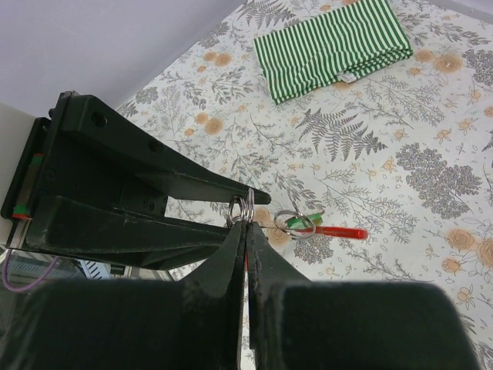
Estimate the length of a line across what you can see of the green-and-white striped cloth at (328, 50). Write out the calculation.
Actual size ≈ 26.2 cm
Edges: (264, 74), (400, 24)
Size in pixels = √((400 − 264)² + (74 − 24)²) = 145 px
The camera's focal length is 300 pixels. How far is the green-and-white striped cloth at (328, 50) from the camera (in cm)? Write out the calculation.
Distance = focal length × actual size ÷ size in pixels = 300 × 26.2 ÷ 145 = 54.2 cm
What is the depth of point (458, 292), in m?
0.38
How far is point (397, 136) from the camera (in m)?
0.49
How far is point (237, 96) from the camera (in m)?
0.62
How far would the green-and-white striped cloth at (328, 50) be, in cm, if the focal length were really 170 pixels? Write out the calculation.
Distance = focal length × actual size ÷ size in pixels = 170 × 26.2 ÷ 145 = 30.7 cm
